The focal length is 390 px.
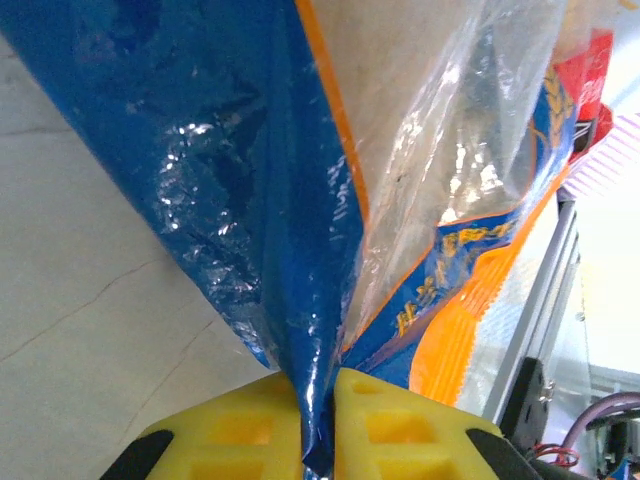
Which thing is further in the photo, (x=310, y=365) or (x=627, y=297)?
(x=627, y=297)

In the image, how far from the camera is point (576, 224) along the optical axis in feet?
1.453

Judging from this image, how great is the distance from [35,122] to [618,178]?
48.9 centimetres

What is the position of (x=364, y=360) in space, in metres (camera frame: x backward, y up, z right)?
(-0.102, -0.031, 0.013)

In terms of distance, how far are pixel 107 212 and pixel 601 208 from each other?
1.621 ft

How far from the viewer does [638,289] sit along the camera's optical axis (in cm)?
45.0

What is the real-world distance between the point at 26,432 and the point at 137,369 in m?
0.020

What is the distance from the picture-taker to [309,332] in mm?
65

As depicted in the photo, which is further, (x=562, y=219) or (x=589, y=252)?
(x=589, y=252)

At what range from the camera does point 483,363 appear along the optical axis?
235mm

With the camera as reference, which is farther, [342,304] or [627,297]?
[627,297]

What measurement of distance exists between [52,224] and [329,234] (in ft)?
0.160

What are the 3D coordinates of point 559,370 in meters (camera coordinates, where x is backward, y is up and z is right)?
(-0.401, -0.133, 0.253)

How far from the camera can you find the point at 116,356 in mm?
77

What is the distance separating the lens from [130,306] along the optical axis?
0.079m

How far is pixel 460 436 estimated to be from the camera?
0.061m

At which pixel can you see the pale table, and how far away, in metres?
(81, 320), 0.072 metres

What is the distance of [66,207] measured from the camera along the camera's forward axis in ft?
0.229
